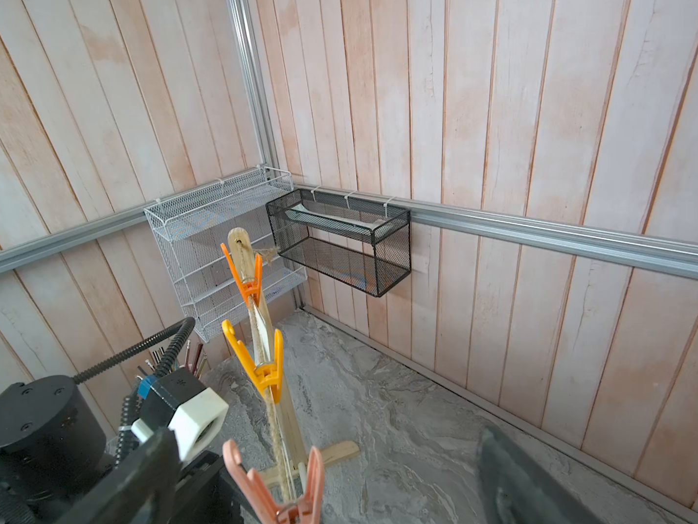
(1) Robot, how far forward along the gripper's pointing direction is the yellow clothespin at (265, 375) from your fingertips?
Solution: Roughly 11.7 cm.
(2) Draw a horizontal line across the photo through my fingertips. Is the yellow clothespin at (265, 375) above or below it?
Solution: Above.
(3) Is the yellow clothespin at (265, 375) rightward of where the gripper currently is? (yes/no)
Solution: No.
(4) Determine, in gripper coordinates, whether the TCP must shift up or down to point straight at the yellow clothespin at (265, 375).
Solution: Down.
